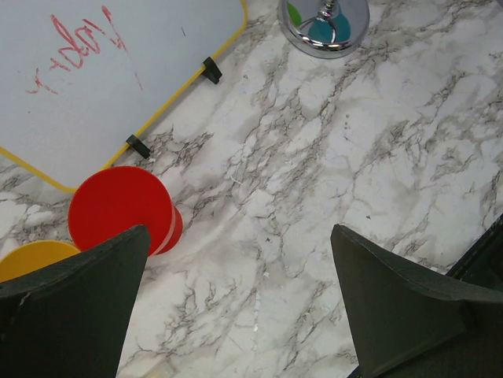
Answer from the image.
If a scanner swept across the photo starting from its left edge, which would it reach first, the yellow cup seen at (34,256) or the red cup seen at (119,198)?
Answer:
The yellow cup
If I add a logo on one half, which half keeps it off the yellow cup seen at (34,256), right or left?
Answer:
Right
